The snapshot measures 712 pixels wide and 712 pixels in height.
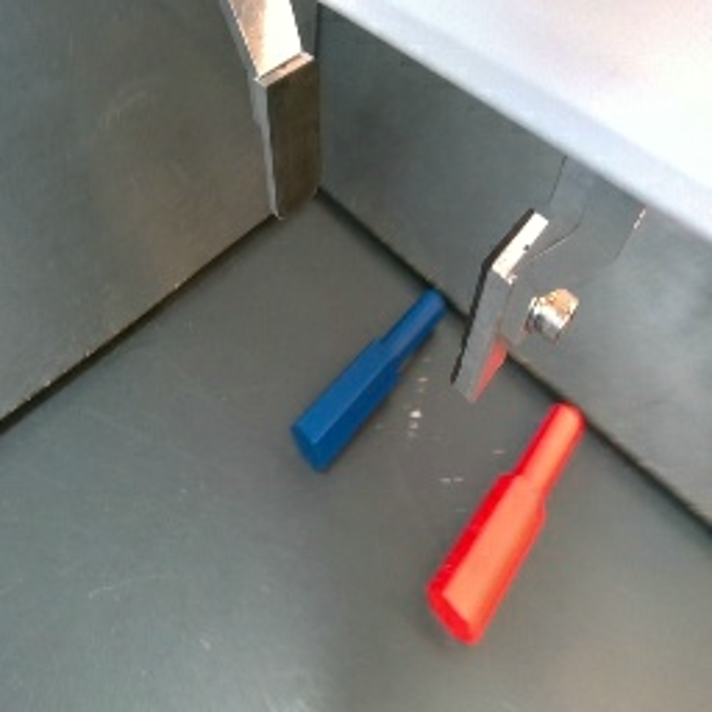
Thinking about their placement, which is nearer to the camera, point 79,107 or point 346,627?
point 346,627

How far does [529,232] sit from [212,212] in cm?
20.7

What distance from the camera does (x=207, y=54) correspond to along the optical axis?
0.26 metres

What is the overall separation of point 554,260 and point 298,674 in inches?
5.78

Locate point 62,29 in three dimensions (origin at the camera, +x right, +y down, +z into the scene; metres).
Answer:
(-0.142, -0.124, 0.216)

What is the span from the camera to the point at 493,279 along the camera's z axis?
108mm

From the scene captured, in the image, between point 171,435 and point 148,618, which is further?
point 171,435

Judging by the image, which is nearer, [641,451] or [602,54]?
[602,54]

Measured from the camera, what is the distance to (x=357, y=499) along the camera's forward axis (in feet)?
0.67

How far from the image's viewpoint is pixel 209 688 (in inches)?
6.56

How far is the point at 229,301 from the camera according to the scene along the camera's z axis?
0.850ft

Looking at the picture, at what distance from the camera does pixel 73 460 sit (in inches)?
8.18

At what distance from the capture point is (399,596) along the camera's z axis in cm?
18.6

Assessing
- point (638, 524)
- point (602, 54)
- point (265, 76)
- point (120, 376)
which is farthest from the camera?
point (120, 376)

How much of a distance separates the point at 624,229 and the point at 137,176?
0.773ft

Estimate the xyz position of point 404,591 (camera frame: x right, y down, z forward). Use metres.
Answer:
(0.025, 0.075, 0.187)

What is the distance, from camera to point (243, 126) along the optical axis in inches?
10.74

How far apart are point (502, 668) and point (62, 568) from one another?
18.6cm

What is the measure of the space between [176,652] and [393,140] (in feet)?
0.79

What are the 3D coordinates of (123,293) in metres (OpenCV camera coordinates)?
(-0.122, -0.027, 0.237)

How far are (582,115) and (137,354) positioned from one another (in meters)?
0.23

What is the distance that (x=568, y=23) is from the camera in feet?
0.21

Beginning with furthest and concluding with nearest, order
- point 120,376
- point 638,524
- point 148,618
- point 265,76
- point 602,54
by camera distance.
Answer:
point 120,376 → point 638,524 → point 148,618 → point 265,76 → point 602,54
